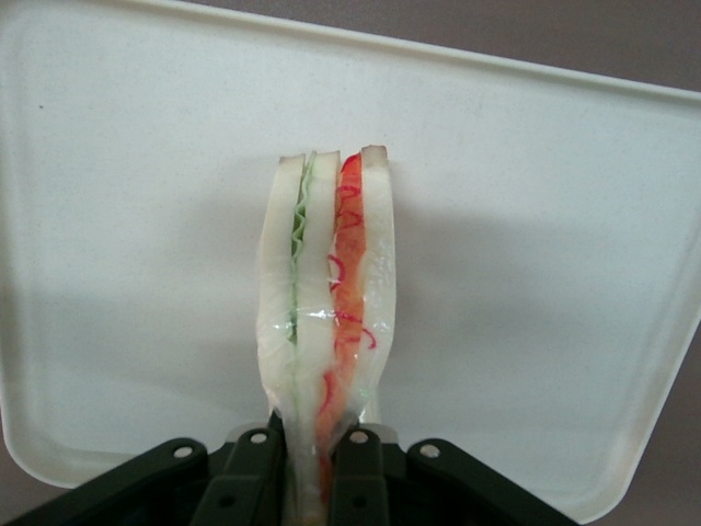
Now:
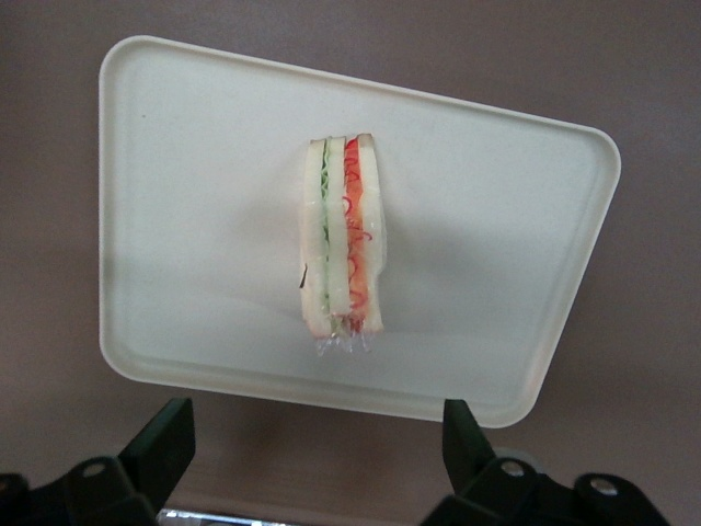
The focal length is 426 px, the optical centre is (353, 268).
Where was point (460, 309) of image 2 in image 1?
[521, 368]
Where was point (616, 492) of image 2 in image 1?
on the gripper
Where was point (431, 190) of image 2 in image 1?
[478, 201]
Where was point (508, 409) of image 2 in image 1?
[587, 497]
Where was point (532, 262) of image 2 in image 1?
[625, 298]
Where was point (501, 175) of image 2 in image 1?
[581, 176]
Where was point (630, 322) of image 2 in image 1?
out of view
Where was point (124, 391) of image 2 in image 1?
[50, 498]
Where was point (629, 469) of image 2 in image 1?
out of view
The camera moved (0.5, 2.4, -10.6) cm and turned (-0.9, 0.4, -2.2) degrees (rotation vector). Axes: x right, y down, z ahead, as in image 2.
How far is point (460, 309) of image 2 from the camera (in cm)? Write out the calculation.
Match in image 1: (521, 368)
Lens distortion: small
Without the rotation = (521, 368) rotated by (0.9, -0.4, 2.2) degrees = (513, 367)
Shift in y = 367 − 309 = 58 px
Pixels from centre = 367 − 268 = 99 px
Depth = (focal length × move down − pixels from centre × move ahead) / shift = (426 × 2.4 − 99 × (-10.6)) / 58 = (1022.4 − (-1049.4)) / 58 = 2071.8 / 58 = 35.7 cm
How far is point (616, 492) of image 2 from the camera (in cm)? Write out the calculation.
Match in image 1: it moves with the camera, so can't triangulate
Depth ≈ 9.2 cm
